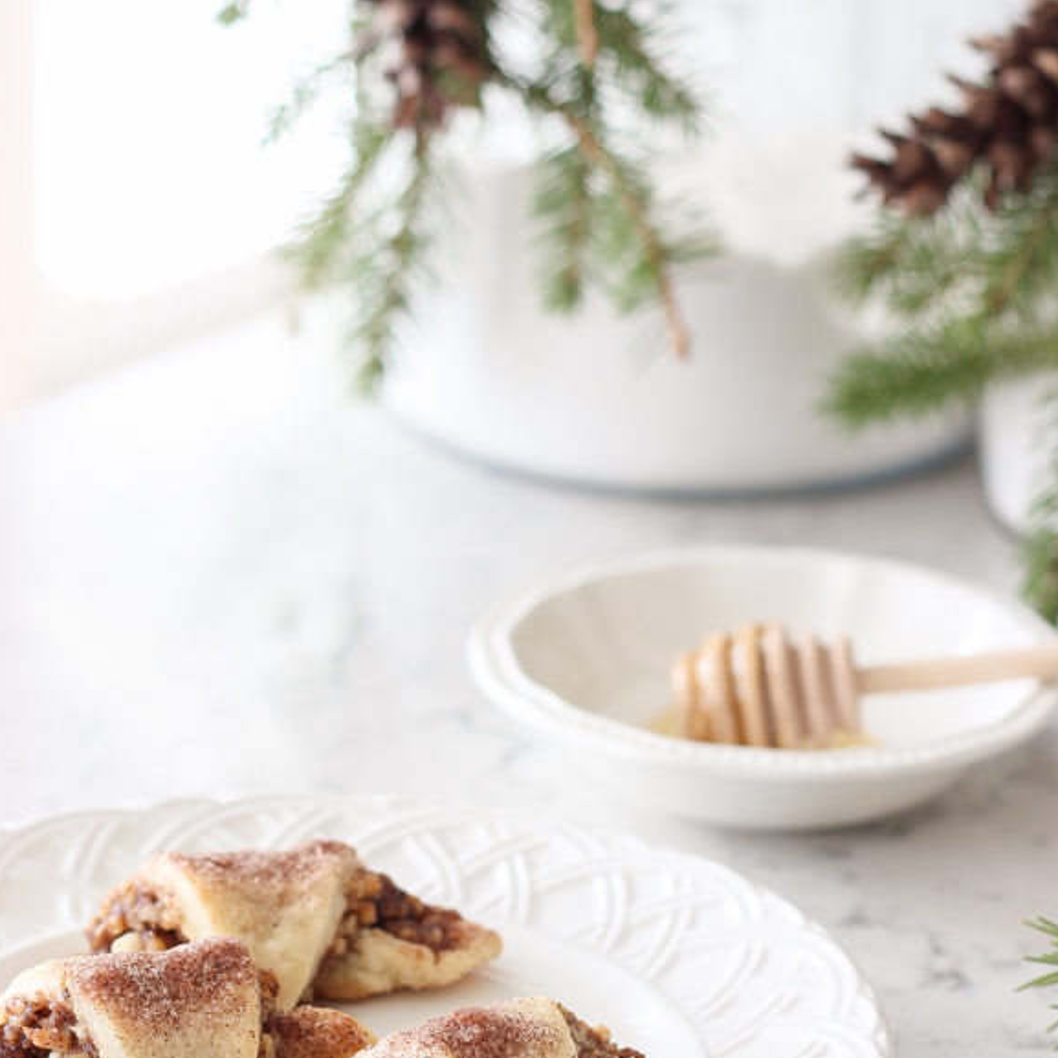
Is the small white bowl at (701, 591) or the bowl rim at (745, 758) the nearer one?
bowl rim
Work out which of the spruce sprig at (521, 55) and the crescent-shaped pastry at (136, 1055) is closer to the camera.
crescent-shaped pastry
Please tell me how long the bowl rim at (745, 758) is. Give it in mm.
139
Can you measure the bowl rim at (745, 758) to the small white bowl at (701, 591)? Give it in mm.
119
